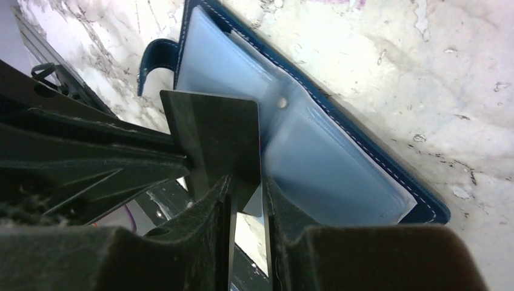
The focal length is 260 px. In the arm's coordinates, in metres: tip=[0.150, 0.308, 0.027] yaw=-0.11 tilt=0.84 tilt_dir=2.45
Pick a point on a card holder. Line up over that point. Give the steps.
Card holder: pixel (337, 176)
Where the gripper would land: (252, 178)
Gap right in the image ≈ 0.049 m
Gap up in the image ≈ 0.021 m
Image right, in the arm's axes = (cos(yaw), sin(yaw)) = (cos(-0.11), sin(-0.11)) = (0.994, -0.110)
Image up, in the arm's axes = (-sin(yaw), cos(yaw)) = (0.110, 0.994)
Move = gap right × image right + gap up × image up = 0.049 × (0.994, -0.110) + 0.021 × (0.110, 0.994) = (0.051, 0.015) m
New position = tip + move = (0.150, 0.308) + (0.051, 0.015) = (0.201, 0.323) m
Length of the move = √(0.051² + 0.015²) = 0.053 m
Lined up already (within 0.02 m)? 0.053 ≥ 0.02, so no
